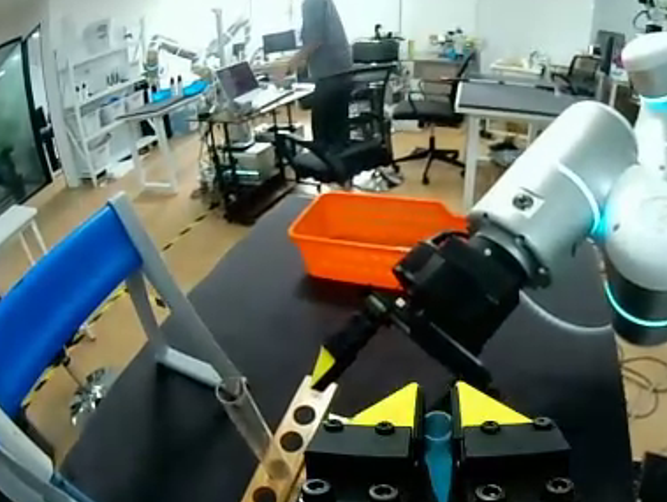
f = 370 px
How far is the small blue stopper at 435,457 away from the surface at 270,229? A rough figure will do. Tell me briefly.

approx 0.7 m

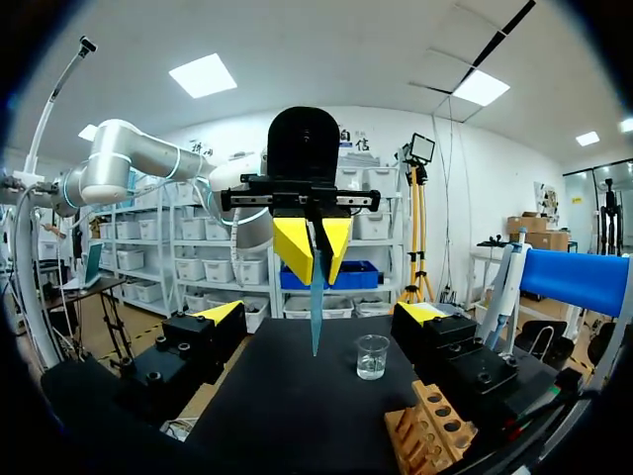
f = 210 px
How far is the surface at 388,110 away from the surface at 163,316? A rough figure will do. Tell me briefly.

approx 4.0 m

